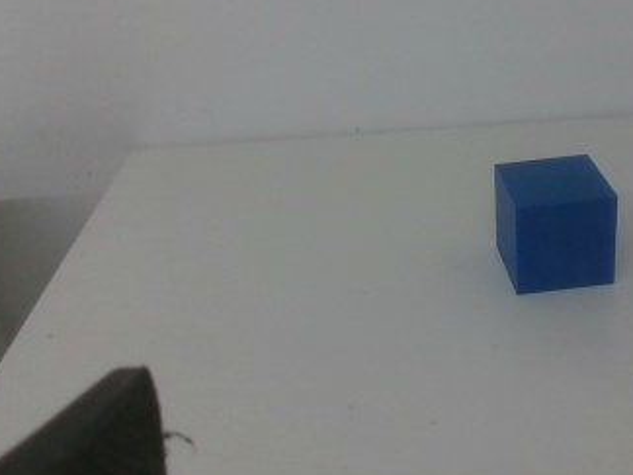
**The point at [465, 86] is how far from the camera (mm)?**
The point at [465, 86] sits about 628 mm away.

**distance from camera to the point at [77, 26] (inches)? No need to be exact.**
25 in, roughly.

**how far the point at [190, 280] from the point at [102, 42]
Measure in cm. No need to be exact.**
About 23 cm.

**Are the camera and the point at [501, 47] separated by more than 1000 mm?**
No.

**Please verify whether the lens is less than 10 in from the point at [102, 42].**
No.

